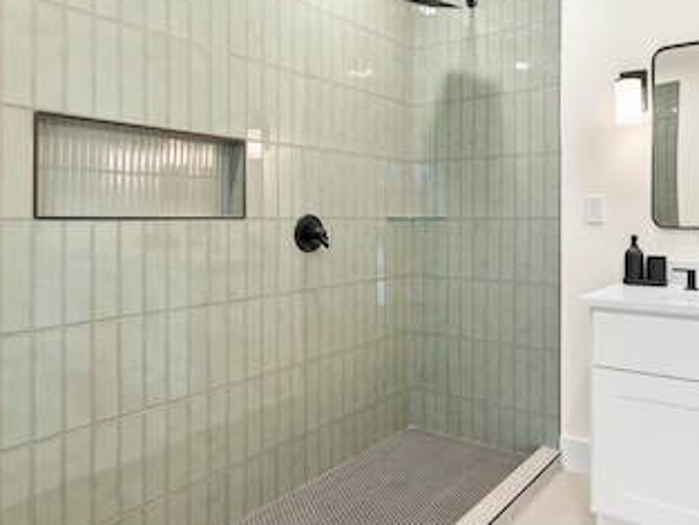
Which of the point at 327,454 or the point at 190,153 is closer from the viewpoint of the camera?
the point at 190,153

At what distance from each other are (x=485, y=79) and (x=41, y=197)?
6.37 feet

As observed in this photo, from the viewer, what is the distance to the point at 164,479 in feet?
6.80

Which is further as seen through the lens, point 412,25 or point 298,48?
point 412,25

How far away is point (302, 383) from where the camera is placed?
2511mm

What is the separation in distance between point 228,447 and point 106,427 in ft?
1.59

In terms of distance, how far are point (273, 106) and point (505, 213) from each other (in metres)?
1.20

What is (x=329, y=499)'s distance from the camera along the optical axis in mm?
2442

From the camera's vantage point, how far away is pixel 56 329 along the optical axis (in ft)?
5.88

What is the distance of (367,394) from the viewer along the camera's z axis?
284 cm

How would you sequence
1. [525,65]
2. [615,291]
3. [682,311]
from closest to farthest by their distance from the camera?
[682,311]
[615,291]
[525,65]

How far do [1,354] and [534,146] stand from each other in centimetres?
213

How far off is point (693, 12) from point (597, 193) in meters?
0.85

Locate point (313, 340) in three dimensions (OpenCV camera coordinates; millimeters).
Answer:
(-126, 326, 2539)

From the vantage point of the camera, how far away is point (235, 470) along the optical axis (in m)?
2.29

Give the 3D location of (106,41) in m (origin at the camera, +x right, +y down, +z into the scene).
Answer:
(-0.72, -0.68, 1.80)

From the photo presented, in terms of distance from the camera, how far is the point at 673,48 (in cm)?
208

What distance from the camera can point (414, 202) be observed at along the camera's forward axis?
118 inches

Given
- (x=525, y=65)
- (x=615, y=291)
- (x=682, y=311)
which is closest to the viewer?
(x=682, y=311)

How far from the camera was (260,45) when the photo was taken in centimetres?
221

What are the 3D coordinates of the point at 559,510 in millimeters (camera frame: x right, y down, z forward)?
(850, 977, 2217)

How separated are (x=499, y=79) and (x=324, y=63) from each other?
862mm
